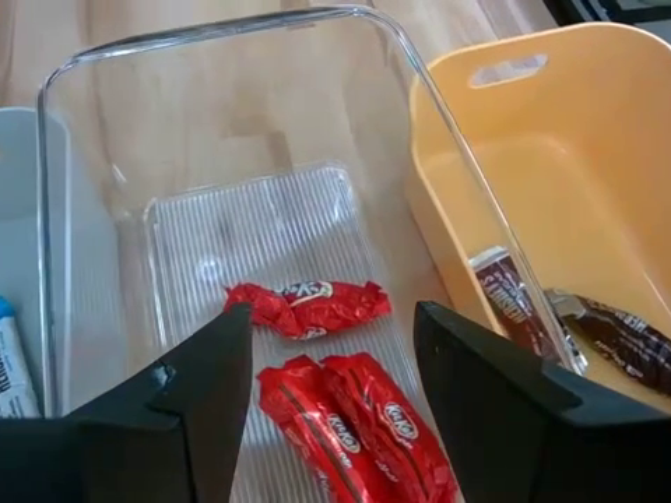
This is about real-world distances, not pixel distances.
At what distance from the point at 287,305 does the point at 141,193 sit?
120 millimetres

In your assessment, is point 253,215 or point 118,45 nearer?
point 118,45

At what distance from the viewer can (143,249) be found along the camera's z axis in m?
0.25

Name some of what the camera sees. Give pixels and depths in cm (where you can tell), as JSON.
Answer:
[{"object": "clear basket", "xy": [249, 222]}, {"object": "yellow basket", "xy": [558, 166], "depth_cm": 29.7}]

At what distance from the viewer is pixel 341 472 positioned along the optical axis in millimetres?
195

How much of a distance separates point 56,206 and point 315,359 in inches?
5.48

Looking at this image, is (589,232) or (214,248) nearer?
(214,248)

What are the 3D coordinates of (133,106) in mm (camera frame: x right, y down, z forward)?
(-102, -73, 222)

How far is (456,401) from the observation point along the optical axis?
0.09m

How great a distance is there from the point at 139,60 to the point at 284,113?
0.394ft

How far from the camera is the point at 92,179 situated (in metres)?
0.21

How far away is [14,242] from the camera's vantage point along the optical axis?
0.24 meters

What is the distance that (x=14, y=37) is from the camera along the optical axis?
1.013 feet

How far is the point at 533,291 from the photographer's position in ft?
0.52

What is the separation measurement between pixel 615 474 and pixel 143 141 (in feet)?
0.92

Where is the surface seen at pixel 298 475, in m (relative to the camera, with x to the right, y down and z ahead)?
(-0.018, 0.106, 0.214)

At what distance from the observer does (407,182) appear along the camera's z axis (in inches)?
10.27

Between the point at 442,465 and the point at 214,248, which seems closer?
the point at 442,465
